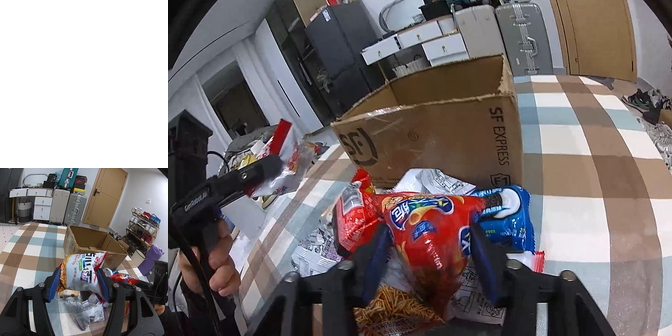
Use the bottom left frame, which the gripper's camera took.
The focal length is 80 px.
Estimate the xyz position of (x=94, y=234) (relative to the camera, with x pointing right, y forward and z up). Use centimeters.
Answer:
(6.1, 43.8, 9.5)

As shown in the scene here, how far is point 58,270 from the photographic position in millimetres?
105

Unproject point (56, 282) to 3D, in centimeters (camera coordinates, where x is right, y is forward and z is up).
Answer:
(-3.4, 9.1, -3.8)

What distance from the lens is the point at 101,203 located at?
2523mm

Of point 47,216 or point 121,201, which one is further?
point 121,201

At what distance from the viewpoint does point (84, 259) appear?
11.6 centimetres

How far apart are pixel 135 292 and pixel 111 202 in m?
3.368

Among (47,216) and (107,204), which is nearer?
(47,216)

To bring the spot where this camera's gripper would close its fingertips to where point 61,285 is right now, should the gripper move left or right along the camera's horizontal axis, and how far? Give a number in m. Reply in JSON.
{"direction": "left", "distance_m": 0.024}

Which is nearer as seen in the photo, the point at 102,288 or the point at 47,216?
the point at 102,288

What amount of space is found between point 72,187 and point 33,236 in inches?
66.97

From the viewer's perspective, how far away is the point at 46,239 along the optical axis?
0.424 m

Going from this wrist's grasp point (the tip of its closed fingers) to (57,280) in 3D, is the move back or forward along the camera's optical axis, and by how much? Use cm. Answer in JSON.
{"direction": "back", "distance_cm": 3.5}

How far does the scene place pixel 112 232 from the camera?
307.8 cm

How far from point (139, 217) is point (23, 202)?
3.008 m

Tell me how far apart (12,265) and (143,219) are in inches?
95.77

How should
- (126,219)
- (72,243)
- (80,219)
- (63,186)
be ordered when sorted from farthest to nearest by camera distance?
(126,219) → (80,219) → (63,186) → (72,243)

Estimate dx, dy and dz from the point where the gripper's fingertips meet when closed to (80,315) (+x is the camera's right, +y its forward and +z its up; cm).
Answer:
(0.2, 2.8, -13.6)

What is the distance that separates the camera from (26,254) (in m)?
0.294

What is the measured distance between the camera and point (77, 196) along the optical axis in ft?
4.722

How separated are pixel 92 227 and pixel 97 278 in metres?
2.746

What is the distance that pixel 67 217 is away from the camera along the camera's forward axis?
67.04 inches

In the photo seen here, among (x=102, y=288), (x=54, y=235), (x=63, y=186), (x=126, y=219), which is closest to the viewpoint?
(x=102, y=288)

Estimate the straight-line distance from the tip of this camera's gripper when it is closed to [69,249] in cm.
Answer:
18.0

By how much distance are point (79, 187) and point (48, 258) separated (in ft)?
6.288

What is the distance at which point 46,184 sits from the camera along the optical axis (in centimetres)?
104.2

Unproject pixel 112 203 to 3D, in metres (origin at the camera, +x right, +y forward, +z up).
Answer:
(1.160, 2.620, 1.911)
